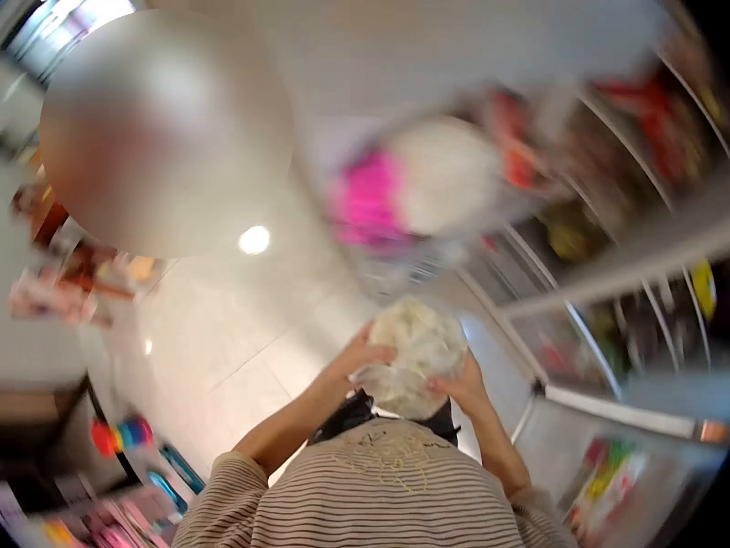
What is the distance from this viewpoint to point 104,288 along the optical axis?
1.156 m

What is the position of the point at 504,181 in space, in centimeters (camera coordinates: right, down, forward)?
(16.2, -10.4, 28.2)

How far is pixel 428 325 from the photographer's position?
1.262ft

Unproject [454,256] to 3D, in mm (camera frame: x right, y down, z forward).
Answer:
(171, -32, 516)

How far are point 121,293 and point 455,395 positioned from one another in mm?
1795

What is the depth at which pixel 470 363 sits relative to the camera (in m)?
0.393

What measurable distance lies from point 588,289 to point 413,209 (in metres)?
0.821

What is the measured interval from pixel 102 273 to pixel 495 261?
201.3 cm

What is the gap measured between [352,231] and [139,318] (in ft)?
5.550

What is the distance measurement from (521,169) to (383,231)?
179 mm

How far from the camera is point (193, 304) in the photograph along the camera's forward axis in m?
1.269

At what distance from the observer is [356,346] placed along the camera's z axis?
1.346 feet

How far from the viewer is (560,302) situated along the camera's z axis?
780 mm

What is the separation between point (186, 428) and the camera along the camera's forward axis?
1.179 m

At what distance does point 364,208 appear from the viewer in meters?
0.270

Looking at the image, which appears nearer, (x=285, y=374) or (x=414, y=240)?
(x=414, y=240)

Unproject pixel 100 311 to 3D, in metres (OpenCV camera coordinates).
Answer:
(-1.617, 0.259, 1.145)

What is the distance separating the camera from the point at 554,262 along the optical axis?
2.209 ft

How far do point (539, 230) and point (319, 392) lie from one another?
28.47 inches
